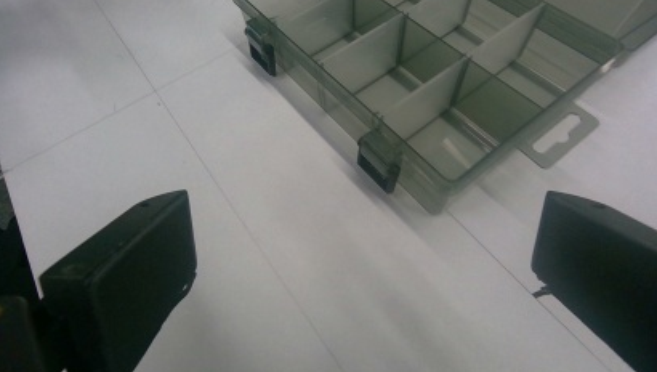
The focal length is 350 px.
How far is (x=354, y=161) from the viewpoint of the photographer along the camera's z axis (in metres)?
0.208

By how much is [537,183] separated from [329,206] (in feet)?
0.381

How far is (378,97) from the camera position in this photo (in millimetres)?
228

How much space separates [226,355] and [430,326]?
0.319 ft

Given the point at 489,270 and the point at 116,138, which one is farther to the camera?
the point at 116,138

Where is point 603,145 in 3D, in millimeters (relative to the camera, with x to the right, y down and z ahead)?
(159, -24, 200)

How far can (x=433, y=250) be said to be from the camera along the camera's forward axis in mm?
179

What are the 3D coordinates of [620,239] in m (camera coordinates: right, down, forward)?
(0.057, 0.011, 0.068)

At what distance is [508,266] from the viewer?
17.3 centimetres

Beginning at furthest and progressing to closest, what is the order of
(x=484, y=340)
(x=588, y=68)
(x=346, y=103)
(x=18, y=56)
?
(x=18, y=56) → (x=588, y=68) → (x=346, y=103) → (x=484, y=340)

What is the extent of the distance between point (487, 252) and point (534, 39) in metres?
0.149

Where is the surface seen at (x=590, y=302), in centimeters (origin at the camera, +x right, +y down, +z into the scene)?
(5.8, 2.6, 7.6)

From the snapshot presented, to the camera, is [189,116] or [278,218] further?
[189,116]

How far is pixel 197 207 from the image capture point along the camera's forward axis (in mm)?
202

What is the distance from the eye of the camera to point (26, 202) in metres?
0.212

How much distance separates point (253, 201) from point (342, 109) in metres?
0.072

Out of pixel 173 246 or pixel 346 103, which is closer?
pixel 173 246

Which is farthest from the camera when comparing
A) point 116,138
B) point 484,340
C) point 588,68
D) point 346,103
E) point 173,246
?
point 116,138

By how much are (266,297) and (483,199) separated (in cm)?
12.6

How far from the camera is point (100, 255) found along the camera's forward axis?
61 millimetres

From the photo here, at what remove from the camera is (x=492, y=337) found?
15.9 cm

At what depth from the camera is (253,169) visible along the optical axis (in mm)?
211

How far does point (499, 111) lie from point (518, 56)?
0.067 meters
